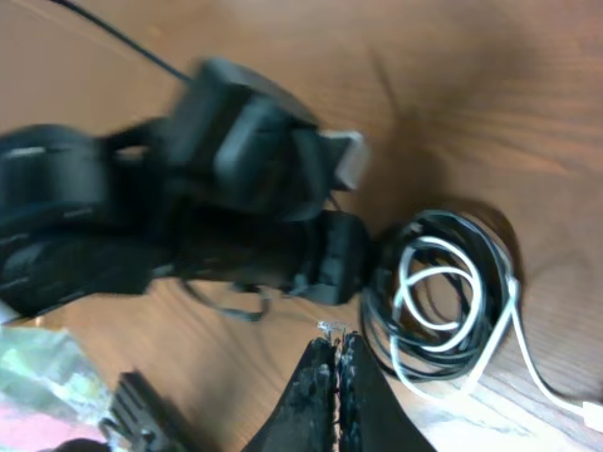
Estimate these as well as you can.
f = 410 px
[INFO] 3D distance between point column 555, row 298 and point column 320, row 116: 30.4 cm
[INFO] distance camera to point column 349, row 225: 28.1 cm
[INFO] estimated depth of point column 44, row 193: 17.0 cm
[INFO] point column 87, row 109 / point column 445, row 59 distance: 72.2 cm
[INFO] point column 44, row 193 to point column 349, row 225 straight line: 17.7 cm
